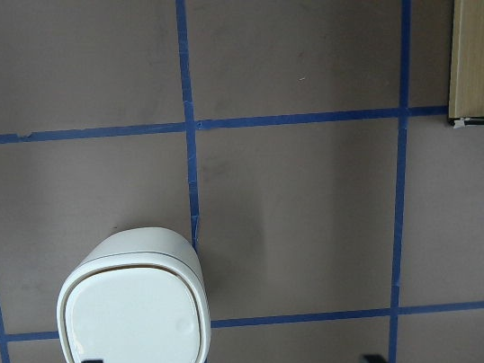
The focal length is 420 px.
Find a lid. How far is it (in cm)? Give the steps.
Position in the image: (130, 316)
Edges: (66, 334), (199, 324)
Size in pixels = √((199 − 66)² + (334 − 324)²) = 133 px
Actual size ≈ 11.3 cm
Depth = focal length × actual size ÷ size in pixels = 420 × 11.3 ÷ 133 = 35.7 cm
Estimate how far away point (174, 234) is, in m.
0.460
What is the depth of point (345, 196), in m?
0.473
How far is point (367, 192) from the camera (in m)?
0.473
